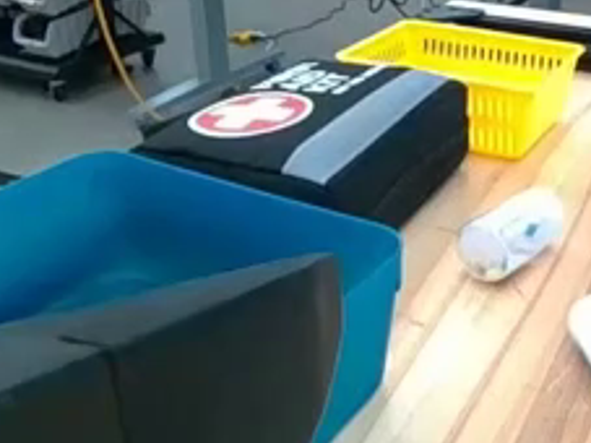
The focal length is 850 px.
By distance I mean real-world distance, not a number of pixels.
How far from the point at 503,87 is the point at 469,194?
0.074 m

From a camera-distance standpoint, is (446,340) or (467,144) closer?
(446,340)

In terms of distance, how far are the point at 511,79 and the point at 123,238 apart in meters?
0.330

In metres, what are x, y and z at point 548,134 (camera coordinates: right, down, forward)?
(0.184, -0.063, 0.597)

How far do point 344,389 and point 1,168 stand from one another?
93.57 inches

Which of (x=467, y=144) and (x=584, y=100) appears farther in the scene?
(x=584, y=100)

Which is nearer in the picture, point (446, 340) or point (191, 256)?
point (446, 340)

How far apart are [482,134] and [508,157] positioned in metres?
0.025

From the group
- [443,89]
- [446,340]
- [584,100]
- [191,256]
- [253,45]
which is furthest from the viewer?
[253,45]

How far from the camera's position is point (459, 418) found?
353mm

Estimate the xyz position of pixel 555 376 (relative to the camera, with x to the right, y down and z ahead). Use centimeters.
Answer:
(11.5, 7.0, 36.7)

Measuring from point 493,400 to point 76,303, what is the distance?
0.213 meters

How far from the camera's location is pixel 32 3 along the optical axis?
9.421 ft

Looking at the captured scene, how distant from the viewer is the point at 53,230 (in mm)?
449

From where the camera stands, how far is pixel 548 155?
0.566m

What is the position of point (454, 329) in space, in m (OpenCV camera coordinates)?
(0.076, 0.052, 0.405)

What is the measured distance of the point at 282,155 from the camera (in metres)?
0.441

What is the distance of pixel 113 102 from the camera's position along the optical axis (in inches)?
115.80

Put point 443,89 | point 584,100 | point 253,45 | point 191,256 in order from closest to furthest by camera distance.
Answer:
point 191,256
point 443,89
point 584,100
point 253,45

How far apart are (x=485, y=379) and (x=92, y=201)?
0.216 meters

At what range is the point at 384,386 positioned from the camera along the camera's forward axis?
375mm

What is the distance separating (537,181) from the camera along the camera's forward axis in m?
0.532

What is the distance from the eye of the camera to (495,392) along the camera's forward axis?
0.364 metres
